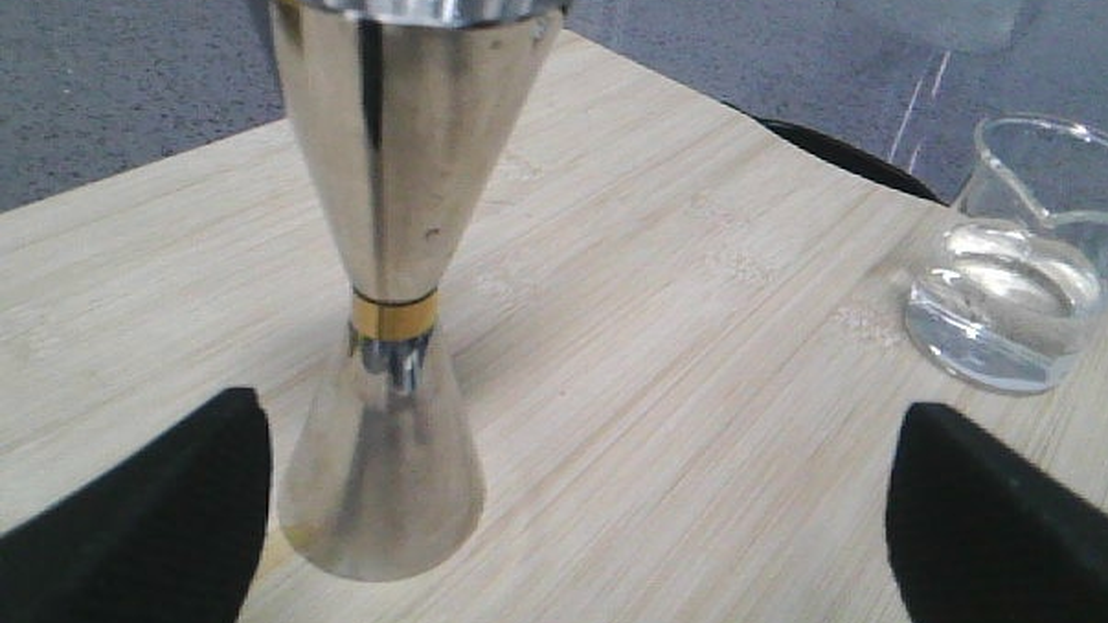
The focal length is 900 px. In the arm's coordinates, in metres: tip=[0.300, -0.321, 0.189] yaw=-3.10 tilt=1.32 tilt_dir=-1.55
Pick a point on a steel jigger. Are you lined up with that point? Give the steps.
Steel jigger: at (410, 70)
Going straight down, the gripper lands: below the image
Offset right in the image: about -0.027 m
Offset up in the image: about 0.023 m
Image right, in the arm's axes = (cos(yaw), sin(yaw)) = (cos(-3.10), sin(-3.10)) = (-0.999, -0.042)
Image up, in the arm's axes = (-sin(yaw), cos(yaw)) = (0.042, -0.999)
Move = offset right * image right + offset up * image up = -0.027 * (-0.999, -0.042) + 0.023 * (0.042, -0.999) = (0.028, -0.022) m
New position = tip + move = (0.300, -0.321) + (0.028, -0.022) = (0.328, -0.343) m
Length of the move = sqrt(0.028^2 + (-0.022)^2) = 0.036 m
Lined up (within 0.02 m)? 0.036 >= 0.02, so no
